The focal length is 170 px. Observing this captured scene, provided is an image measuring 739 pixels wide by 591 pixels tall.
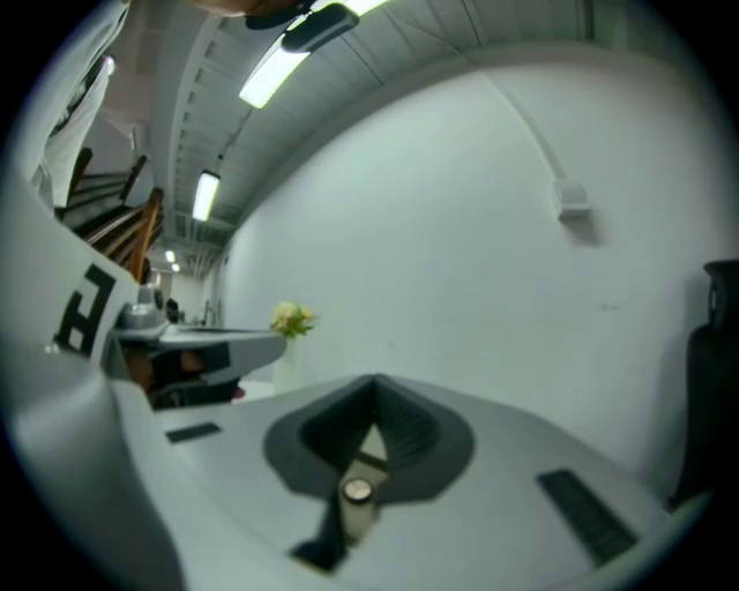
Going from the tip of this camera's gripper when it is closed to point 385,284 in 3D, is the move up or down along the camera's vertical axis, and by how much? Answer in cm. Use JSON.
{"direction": "up", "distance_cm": 6.7}

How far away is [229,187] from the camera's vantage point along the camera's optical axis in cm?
172.1

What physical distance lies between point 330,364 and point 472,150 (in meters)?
0.922

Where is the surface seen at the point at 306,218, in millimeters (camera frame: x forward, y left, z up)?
(916, 387, 400)

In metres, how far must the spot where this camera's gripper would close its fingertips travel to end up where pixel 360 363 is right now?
0.507

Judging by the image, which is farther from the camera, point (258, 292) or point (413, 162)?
point (258, 292)

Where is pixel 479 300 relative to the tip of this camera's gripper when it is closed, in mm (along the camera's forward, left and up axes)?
(285, -268, 23)

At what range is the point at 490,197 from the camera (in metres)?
0.397

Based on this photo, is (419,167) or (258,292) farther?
(258,292)

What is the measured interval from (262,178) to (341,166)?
5.311ft

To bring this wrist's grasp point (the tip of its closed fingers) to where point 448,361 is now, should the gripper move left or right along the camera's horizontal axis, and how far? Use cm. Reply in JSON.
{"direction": "right", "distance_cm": 20.0}

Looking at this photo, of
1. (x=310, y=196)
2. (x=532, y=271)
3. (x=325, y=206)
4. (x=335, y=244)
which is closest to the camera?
(x=532, y=271)

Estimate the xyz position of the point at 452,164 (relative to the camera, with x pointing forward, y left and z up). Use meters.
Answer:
(0.468, -0.253, 0.405)

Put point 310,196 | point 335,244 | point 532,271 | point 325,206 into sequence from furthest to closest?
point 310,196
point 325,206
point 335,244
point 532,271

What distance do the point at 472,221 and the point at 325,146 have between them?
3.763ft

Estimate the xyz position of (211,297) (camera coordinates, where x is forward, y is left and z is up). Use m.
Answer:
(2.732, 3.254, -0.172)

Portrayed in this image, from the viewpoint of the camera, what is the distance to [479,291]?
39.4cm

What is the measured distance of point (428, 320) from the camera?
0.460 metres

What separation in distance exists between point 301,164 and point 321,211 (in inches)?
27.95

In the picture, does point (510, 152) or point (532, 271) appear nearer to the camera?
point (532, 271)

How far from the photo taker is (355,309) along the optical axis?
0.615m

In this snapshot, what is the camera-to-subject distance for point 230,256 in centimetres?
218.8

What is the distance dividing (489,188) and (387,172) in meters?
0.394

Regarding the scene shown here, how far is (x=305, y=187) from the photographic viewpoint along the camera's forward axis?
1.002 m

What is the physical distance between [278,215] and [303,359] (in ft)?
3.553

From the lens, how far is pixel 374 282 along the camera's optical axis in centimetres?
58.2

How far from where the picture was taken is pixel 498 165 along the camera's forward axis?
0.384 meters
